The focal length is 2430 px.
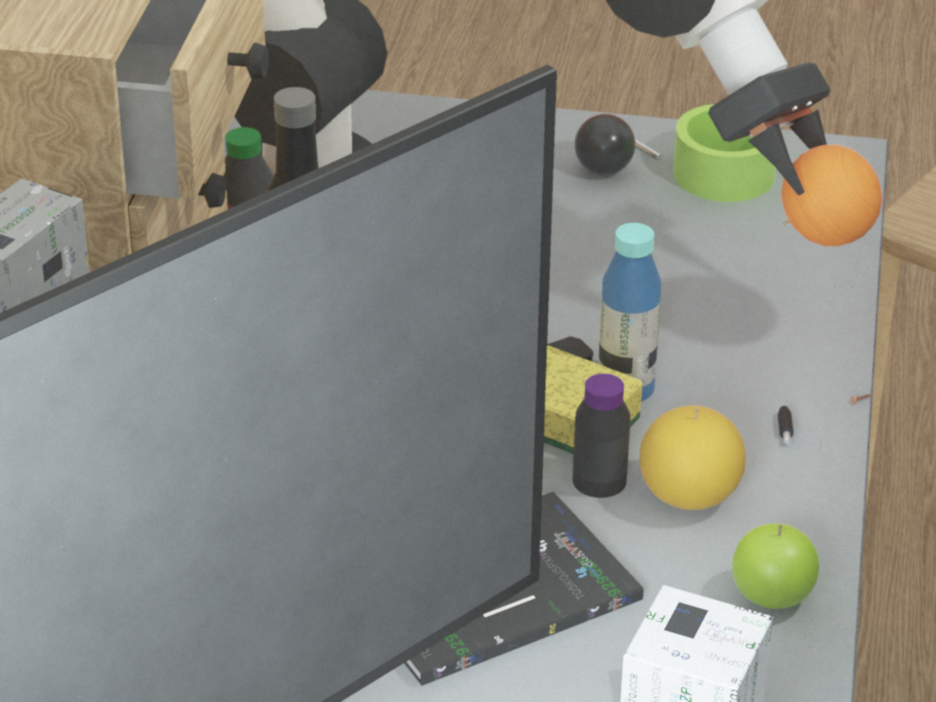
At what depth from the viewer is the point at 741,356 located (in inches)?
80.08

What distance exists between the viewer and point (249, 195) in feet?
6.745

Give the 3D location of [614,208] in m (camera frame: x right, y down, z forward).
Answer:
(0.133, -0.130, 2.216)

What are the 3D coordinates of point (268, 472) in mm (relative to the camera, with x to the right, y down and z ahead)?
(-110, 67, 1344)

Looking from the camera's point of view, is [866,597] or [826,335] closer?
[826,335]

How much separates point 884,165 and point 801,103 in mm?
362

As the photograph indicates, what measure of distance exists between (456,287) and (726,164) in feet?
2.832

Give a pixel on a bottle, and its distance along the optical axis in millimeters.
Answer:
(631,307), 1924 millimeters

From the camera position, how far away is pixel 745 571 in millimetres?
1757

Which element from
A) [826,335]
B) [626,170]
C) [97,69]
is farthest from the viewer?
[626,170]

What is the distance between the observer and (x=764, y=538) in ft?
5.769

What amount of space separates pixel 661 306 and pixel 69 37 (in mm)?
612

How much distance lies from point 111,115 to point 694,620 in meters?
0.562

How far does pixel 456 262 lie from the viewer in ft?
4.511

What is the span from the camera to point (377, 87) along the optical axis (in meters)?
4.126

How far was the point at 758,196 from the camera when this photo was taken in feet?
7.332

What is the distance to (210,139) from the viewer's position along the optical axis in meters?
1.792
